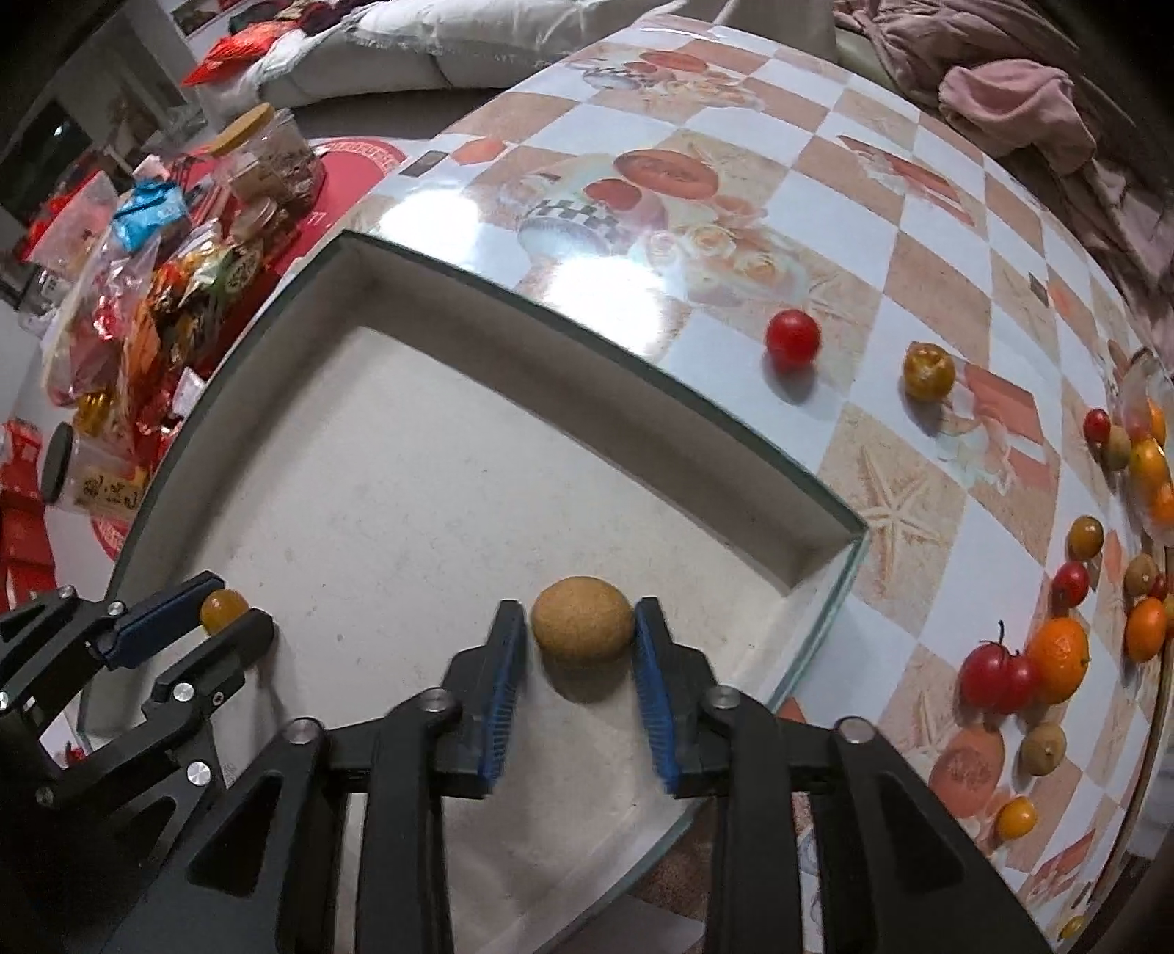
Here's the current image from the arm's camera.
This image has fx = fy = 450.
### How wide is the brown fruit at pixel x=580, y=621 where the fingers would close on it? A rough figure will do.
1 inch

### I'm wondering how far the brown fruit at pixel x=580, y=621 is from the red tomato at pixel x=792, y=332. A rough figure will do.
5 inches

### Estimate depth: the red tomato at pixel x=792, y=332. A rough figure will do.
5 inches

